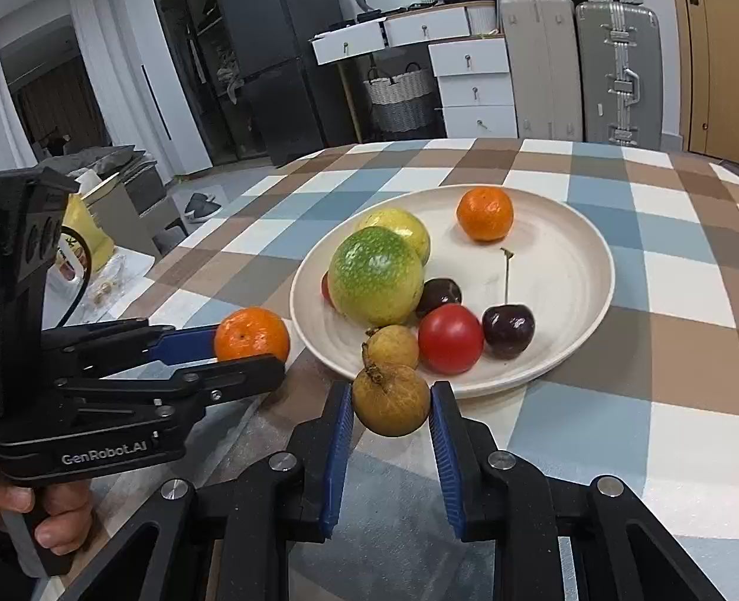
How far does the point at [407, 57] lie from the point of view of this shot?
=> 180.0 centimeters
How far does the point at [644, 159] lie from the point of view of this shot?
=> 31.1 centimeters
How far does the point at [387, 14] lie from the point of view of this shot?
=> 133.8 centimeters
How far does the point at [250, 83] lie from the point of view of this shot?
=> 192.4 centimeters
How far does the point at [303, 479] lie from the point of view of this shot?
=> 7.7 centimeters
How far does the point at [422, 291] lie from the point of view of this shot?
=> 18.5 centimeters
